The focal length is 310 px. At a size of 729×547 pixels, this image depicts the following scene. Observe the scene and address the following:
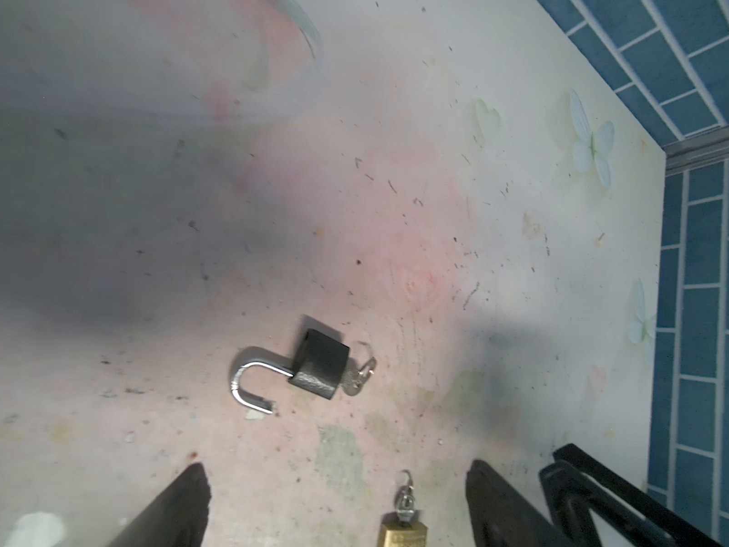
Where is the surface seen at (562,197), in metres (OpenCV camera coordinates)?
(0.208, -0.074, 0.357)

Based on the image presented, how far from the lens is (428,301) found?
239 mm

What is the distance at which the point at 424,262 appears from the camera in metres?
0.241

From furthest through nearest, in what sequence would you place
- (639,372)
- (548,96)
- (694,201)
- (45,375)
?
(694,201)
(639,372)
(548,96)
(45,375)

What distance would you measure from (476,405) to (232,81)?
0.910 feet

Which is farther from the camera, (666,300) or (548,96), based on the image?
(666,300)

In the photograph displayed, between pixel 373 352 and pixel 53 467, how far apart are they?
0.561 ft

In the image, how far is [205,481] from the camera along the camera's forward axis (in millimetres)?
83

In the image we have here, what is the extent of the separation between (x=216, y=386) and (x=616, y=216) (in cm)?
48.9

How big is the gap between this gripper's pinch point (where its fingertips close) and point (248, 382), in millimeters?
91

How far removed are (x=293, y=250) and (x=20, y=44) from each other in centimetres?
14.3

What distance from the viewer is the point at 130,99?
14.5cm

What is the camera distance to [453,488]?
0.237 m

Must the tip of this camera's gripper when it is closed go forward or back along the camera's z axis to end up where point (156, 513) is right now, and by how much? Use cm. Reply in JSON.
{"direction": "back", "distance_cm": 2.5}

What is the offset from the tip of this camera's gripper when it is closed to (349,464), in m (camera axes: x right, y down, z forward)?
(0.000, 0.058, 0.101)

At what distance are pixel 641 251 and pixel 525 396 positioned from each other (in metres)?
0.308

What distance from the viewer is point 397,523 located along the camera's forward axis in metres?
0.205

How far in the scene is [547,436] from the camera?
0.311m

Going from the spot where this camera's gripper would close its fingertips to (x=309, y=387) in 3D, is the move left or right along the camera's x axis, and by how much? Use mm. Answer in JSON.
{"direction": "left", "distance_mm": 23}

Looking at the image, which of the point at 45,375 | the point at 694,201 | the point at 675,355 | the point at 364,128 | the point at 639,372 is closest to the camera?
the point at 45,375

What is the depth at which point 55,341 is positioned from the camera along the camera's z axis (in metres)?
0.119

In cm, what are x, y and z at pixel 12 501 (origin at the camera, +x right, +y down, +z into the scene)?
(-14.5, 8.7, 10.5)

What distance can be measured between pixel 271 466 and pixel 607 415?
1.328 ft

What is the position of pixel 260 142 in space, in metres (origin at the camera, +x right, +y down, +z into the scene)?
(-0.062, -0.070, 0.179)

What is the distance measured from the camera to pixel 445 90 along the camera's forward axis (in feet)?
0.883

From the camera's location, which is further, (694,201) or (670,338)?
(694,201)

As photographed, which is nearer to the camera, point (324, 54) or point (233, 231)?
point (233, 231)
